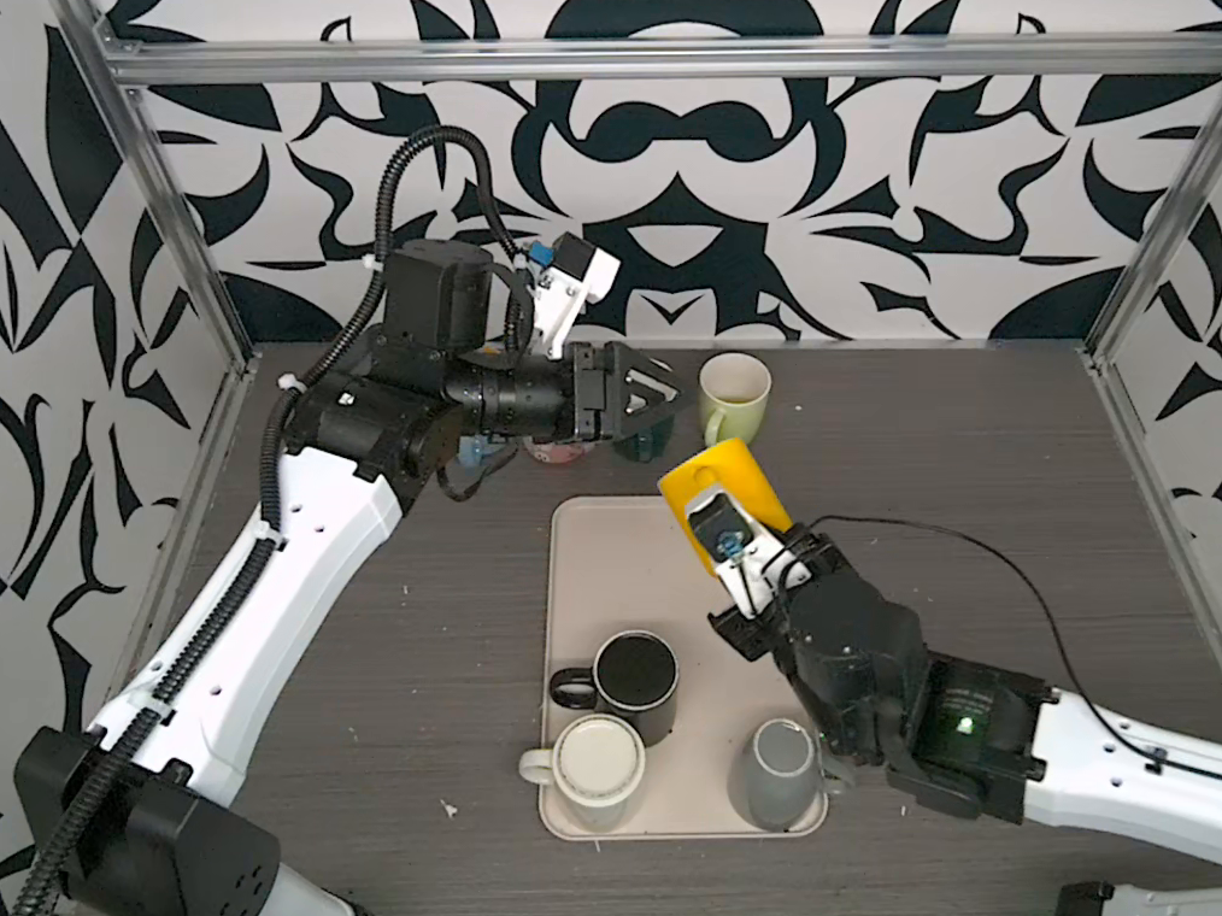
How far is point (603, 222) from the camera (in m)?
1.122
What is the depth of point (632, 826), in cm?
83.7
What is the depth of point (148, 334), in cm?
107.5
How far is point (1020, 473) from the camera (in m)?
1.133
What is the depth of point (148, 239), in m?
1.085
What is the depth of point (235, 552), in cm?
47.2
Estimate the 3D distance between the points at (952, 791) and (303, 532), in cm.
38.3
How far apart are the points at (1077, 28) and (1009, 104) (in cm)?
9.8
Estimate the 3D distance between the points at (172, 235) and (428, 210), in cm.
30.8
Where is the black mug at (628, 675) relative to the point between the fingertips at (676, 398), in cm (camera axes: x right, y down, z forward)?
-3.7, 24.8, 15.9
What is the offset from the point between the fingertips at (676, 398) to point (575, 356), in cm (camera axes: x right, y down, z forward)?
-7.1, -2.4, -8.2
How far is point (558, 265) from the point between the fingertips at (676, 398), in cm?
13.2
